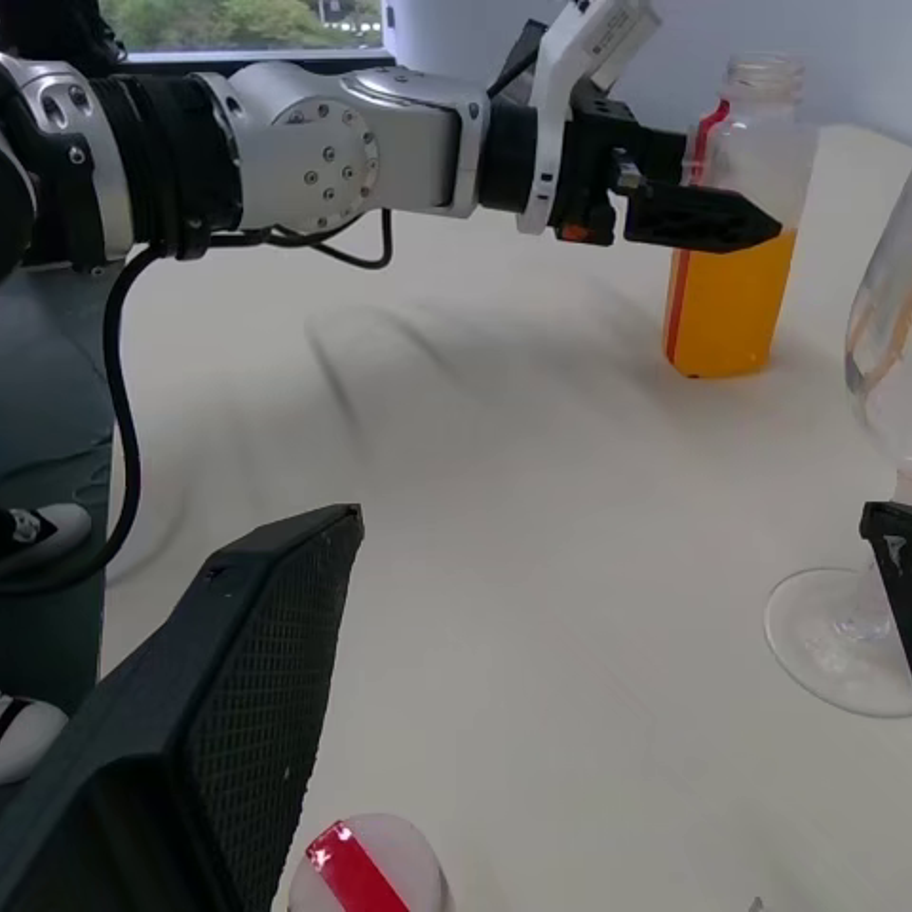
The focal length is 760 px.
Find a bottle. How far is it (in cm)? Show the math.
Position in the image: (722, 314)
Opposite edges: (703, 378), (773, 56)
Apparent span = sqrt((773 - 703)^2 + (378 - 56)^2) = 330 px
Physical span: about 15.5 cm
Depth = focal length * physical span / apparent span = 760 * 15.5 / 330 = 35.7 cm
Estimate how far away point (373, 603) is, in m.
0.281
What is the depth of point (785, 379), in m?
0.409
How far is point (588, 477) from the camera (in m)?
0.340
